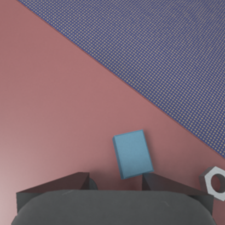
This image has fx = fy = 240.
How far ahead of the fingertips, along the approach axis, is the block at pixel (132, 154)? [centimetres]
about 1.0 cm
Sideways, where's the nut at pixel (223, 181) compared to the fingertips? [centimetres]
right: 7.6 cm
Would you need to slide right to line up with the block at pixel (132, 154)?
yes
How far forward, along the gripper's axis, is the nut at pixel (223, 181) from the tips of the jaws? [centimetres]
about 1.7 cm
